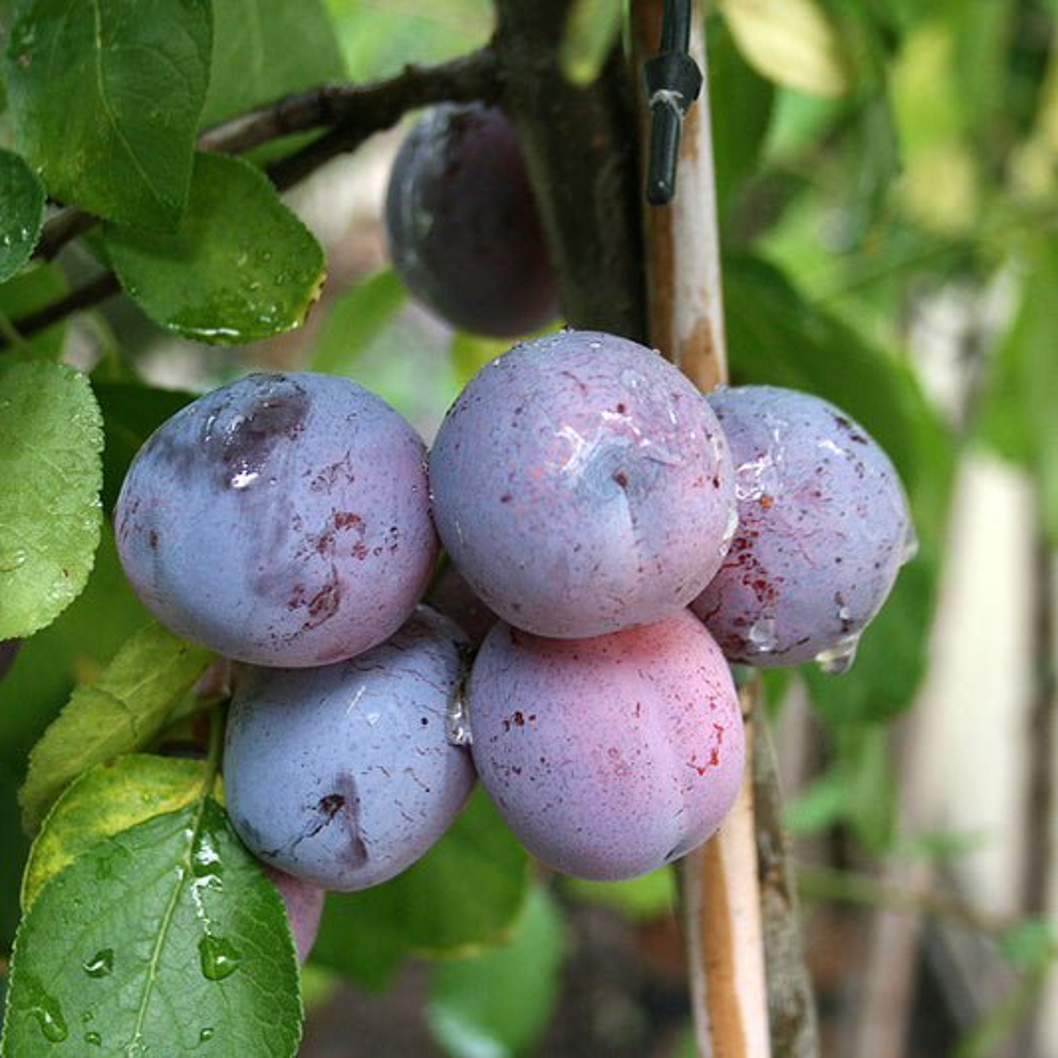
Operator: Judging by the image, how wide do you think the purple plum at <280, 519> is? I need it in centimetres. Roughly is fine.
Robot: 5 cm.
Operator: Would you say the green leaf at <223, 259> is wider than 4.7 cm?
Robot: No.
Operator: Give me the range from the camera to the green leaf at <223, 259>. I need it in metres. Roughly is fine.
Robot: 0.29 m.
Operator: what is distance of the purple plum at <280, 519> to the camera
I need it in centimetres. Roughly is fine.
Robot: 26 cm.
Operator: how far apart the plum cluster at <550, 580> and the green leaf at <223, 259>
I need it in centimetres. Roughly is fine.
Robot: 8 cm.
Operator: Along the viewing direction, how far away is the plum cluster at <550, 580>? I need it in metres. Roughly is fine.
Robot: 0.25 m.
